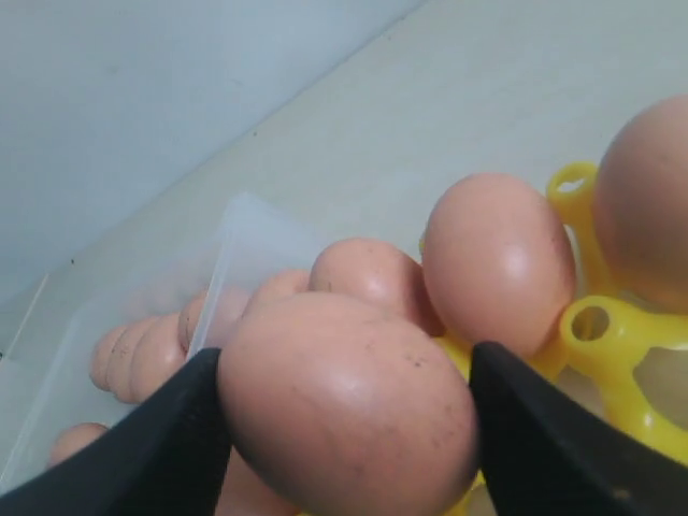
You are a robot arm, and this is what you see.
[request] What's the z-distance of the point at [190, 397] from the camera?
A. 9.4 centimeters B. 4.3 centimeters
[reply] A
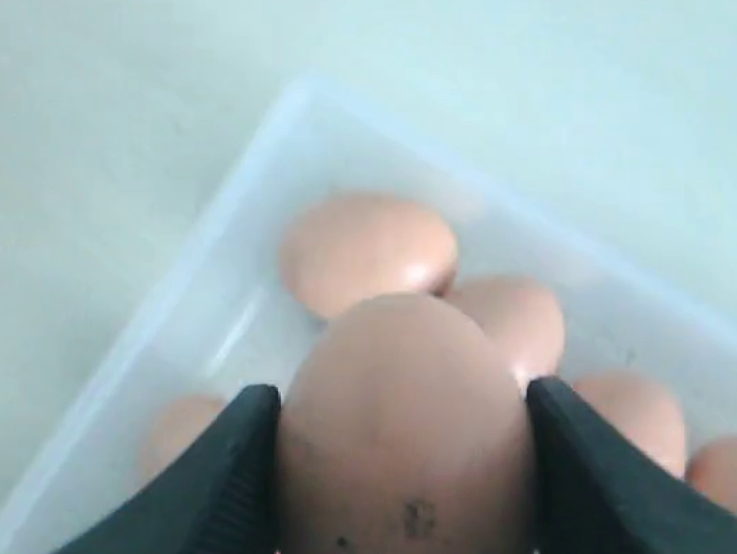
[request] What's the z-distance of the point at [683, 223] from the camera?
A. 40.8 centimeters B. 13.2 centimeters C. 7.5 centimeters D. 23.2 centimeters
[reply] D
